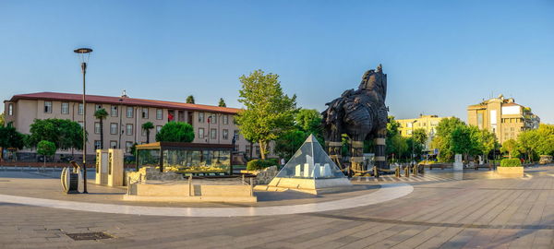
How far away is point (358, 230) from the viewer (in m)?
9.80

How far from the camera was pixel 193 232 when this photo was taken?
9.14m

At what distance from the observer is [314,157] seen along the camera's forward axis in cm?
2072

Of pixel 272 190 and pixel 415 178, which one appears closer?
pixel 272 190

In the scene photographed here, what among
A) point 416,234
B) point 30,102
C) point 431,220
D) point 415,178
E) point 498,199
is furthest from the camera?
point 30,102

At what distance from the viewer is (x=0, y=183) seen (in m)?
22.8

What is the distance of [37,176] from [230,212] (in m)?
25.2

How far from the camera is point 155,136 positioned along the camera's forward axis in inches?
2736

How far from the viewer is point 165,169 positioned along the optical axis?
2350 cm

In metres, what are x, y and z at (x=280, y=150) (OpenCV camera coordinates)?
(0.50, 4.06, 65.19)

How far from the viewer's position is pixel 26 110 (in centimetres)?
6072

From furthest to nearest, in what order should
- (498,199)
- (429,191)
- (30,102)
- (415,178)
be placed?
(30,102), (415,178), (429,191), (498,199)

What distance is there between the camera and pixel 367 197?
57.1ft

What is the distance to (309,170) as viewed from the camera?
20500 mm

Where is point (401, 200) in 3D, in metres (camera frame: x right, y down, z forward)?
(4.81, 2.95, 16.36)

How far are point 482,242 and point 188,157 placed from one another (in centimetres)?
1854

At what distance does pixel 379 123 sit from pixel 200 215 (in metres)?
25.9

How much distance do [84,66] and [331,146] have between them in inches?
750

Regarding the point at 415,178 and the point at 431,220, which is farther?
the point at 415,178

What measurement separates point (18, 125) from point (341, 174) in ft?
186

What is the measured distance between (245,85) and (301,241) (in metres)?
38.2

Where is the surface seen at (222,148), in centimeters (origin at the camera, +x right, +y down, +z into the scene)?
(-335, 152, 2620)

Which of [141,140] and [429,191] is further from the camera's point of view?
[141,140]
